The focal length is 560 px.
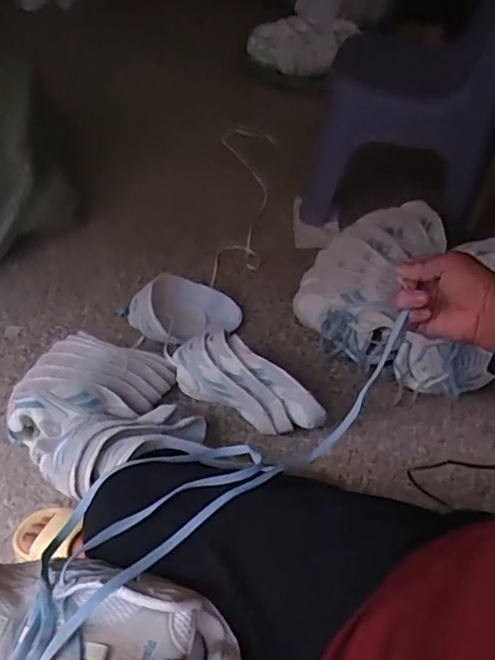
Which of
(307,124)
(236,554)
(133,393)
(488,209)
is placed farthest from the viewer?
(307,124)

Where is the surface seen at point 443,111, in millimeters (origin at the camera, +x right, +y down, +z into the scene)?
(437, -482, 1313)

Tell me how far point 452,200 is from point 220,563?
145.3cm

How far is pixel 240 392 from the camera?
0.942 metres

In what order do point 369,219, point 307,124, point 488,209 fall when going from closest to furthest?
point 369,219 → point 488,209 → point 307,124

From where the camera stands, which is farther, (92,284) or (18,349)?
(92,284)

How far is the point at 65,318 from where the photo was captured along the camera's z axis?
47.40 inches

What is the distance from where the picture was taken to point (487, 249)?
1103 millimetres

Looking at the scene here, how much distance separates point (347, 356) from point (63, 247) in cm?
70.1

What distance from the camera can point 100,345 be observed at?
3.100ft

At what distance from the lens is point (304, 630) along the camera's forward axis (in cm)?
39.4

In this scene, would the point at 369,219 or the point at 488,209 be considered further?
the point at 488,209

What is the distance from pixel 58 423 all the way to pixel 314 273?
55.2cm

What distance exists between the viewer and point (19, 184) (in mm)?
1200

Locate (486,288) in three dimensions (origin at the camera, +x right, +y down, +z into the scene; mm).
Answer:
(206, -35, 491)

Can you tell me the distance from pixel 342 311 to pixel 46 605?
80.5cm

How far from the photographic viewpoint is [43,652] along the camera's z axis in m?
0.338

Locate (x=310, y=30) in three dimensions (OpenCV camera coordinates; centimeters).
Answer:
(17.8, -83.6, 168.4)

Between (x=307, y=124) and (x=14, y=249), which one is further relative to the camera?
(x=307, y=124)

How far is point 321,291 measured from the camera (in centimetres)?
109.0

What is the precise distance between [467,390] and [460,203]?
81.3cm

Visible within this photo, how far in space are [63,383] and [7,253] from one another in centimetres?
47.8

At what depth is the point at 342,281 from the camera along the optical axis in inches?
42.95
